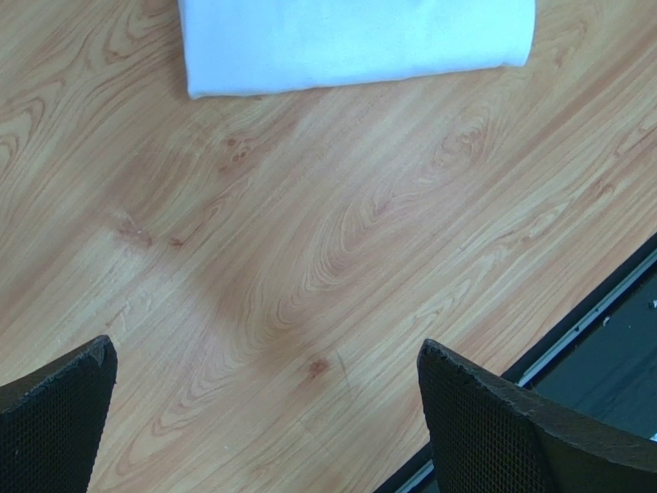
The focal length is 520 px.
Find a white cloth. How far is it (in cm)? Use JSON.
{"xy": [276, 39], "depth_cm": 32.7}
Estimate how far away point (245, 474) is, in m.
0.413
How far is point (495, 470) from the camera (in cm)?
9.7
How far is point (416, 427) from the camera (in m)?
0.423
